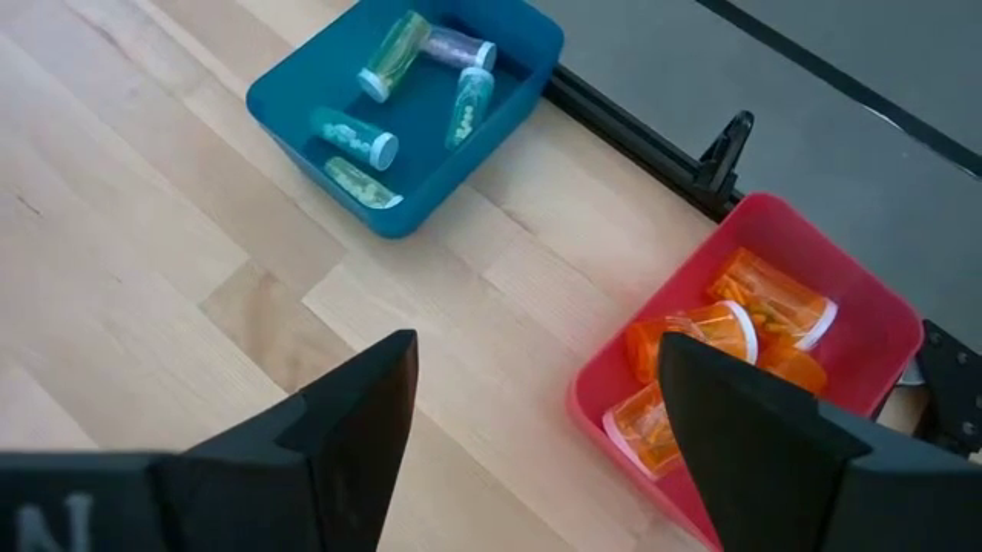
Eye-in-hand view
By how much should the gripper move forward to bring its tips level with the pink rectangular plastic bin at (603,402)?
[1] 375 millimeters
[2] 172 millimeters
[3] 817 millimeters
2

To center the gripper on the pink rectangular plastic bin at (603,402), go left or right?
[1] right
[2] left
1

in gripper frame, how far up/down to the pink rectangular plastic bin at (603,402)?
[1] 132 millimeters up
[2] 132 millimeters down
2

